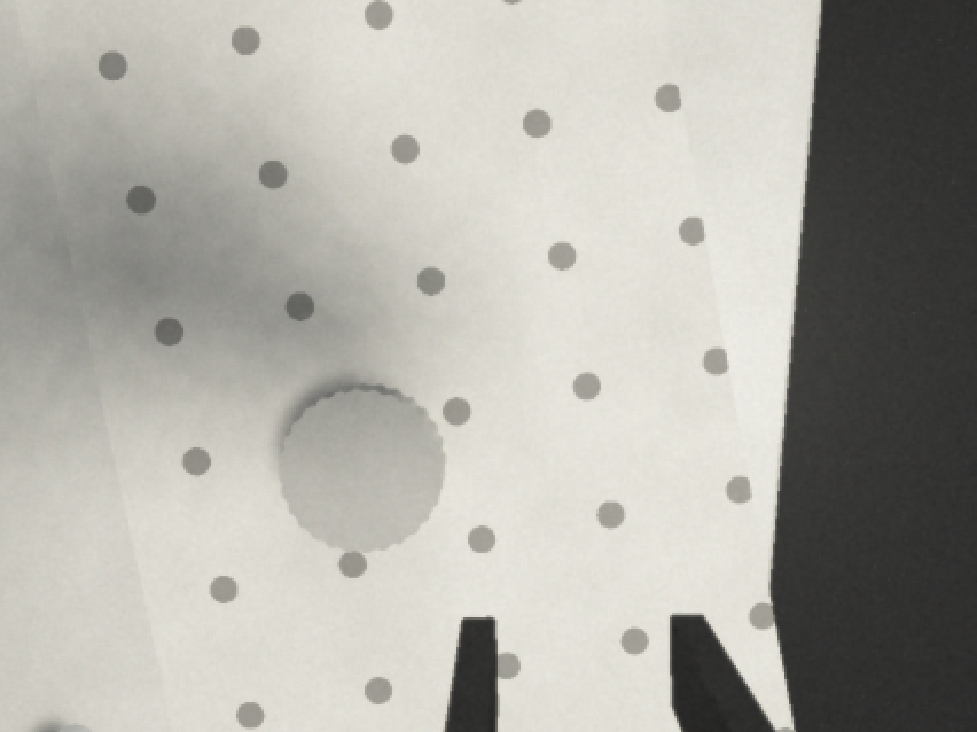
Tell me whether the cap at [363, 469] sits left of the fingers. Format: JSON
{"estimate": true}
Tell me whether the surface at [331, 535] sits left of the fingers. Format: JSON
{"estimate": true}
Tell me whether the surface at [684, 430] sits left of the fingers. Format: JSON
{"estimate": false}
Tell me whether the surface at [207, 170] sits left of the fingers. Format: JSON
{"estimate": true}
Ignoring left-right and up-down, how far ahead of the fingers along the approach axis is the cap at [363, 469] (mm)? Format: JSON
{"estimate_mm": 161}
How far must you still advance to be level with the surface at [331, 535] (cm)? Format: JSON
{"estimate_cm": 16.2}
